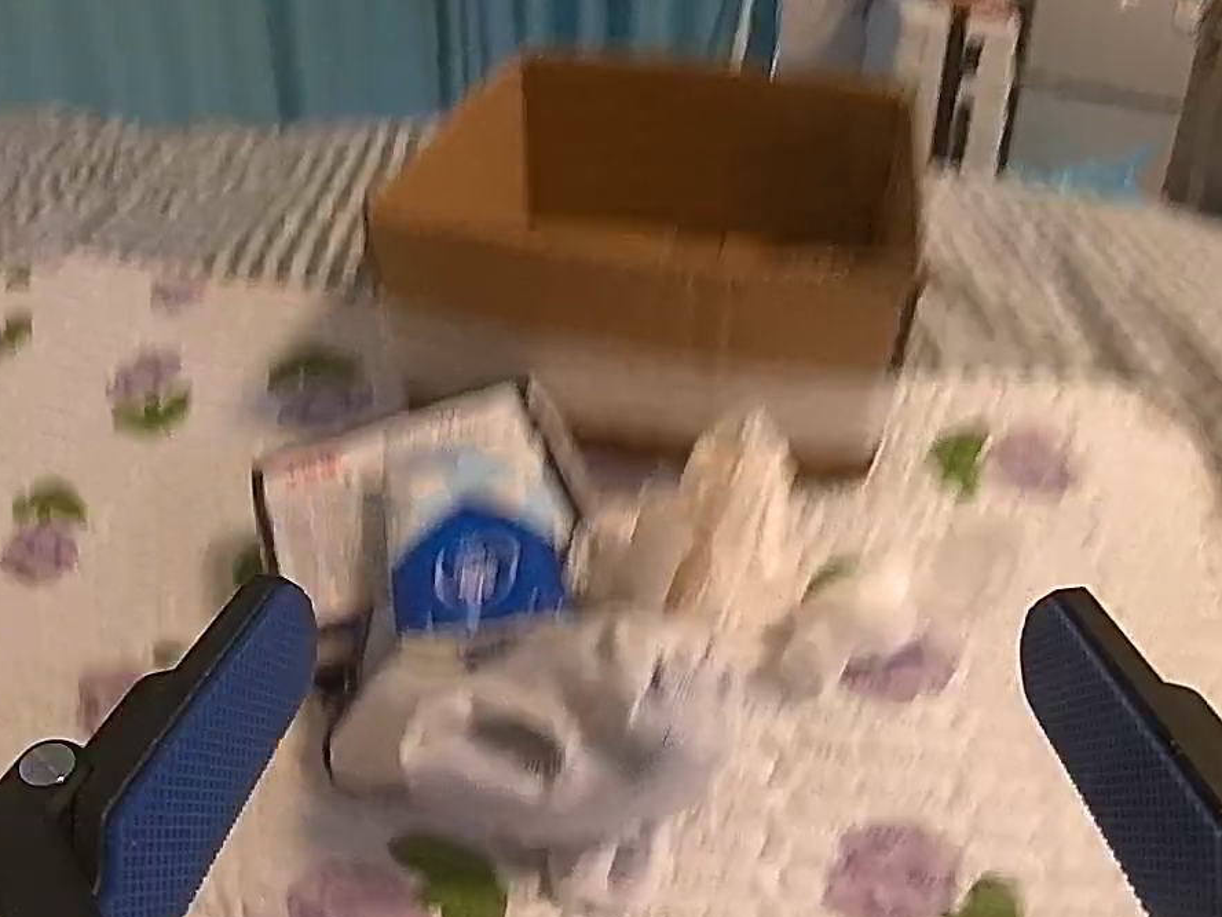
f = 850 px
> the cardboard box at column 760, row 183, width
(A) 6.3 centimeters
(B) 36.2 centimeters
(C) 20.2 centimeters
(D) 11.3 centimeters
C
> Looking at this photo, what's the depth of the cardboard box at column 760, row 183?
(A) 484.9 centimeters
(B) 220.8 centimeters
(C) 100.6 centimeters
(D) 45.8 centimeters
D
